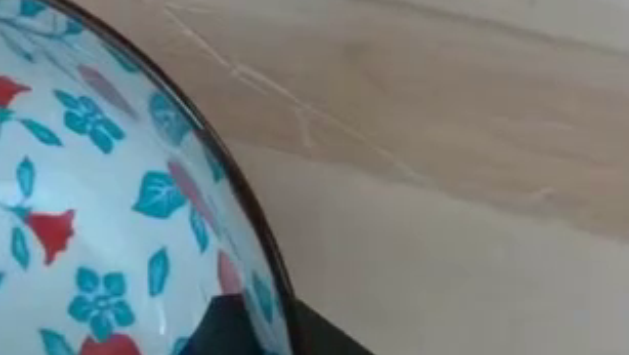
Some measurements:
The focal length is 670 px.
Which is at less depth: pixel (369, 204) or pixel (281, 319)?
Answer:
Pixel (281, 319)
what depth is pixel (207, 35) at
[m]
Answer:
0.134 m
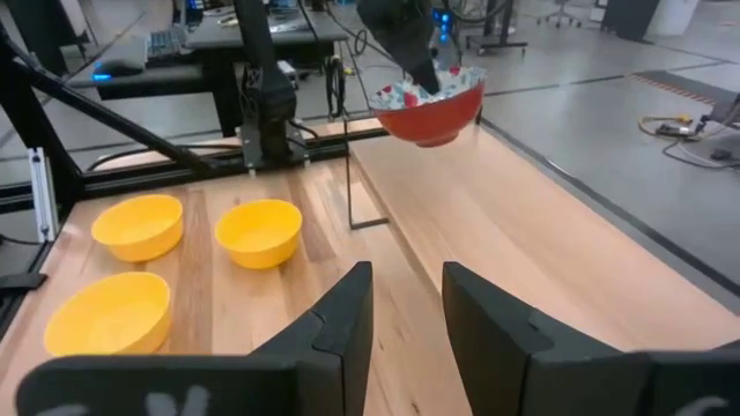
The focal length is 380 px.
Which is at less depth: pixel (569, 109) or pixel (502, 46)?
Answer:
Pixel (569, 109)
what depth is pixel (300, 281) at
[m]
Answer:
0.501 m
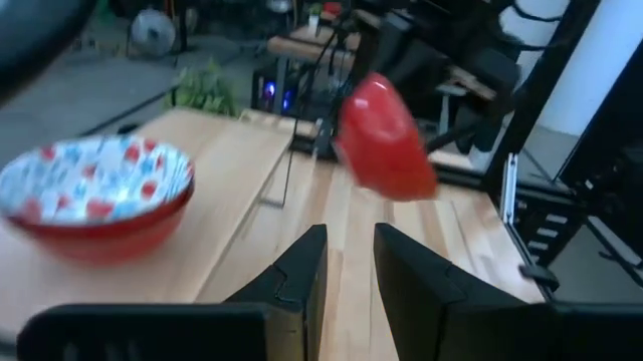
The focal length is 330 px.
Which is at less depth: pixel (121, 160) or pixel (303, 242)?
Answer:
Pixel (303, 242)
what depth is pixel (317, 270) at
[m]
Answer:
0.073 m
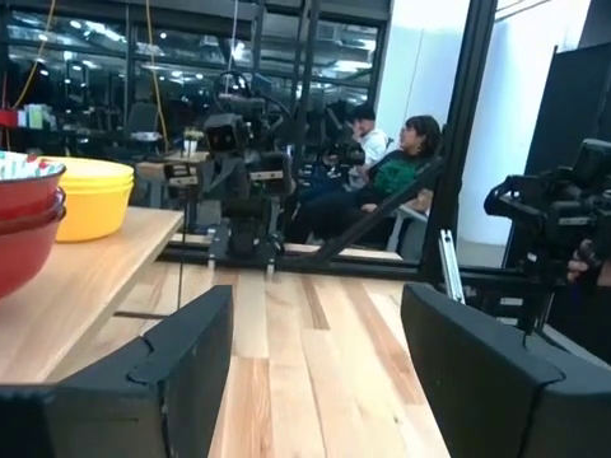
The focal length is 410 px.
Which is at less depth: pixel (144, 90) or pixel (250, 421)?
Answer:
Pixel (250, 421)
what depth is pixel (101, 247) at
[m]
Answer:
0.343 m
